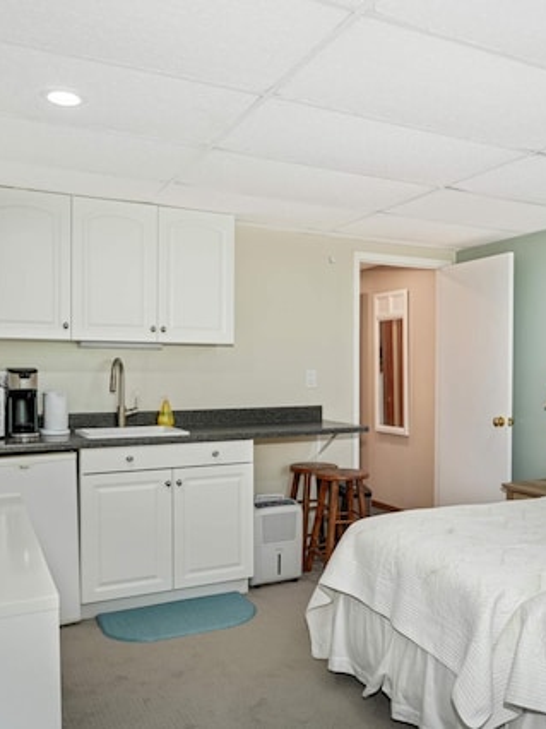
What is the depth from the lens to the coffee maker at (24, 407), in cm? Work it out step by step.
Edges: (21, 367), (23, 438)
Actual size across the view ≈ 36.8 cm
Apparent size = sqrt((23 - 21)^2 + (438 - 367)^2) = 71 px
Focal length ≈ 670 px
Depth = focal length * actual size / apparent size = 670 * 36.8 / 71 = 347.3 cm
